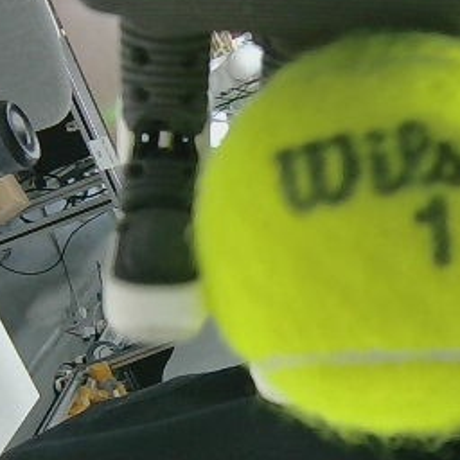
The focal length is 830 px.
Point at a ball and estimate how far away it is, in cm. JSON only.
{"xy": [371, 241], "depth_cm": 9.3}
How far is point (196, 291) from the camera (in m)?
0.120
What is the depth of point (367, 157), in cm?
9.2
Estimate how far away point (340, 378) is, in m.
0.101
